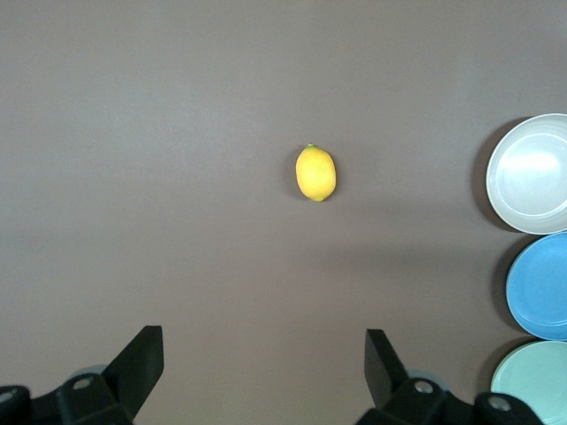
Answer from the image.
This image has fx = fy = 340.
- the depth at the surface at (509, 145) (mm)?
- Roughly 560mm.
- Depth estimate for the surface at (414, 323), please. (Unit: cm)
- Roughly 62.7cm.
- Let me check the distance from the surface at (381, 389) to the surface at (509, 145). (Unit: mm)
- Roughly 580mm.
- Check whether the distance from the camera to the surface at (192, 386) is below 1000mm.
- Yes.
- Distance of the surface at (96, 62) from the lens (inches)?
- Roughly 22.3in.
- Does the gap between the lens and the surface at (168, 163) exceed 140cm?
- No.
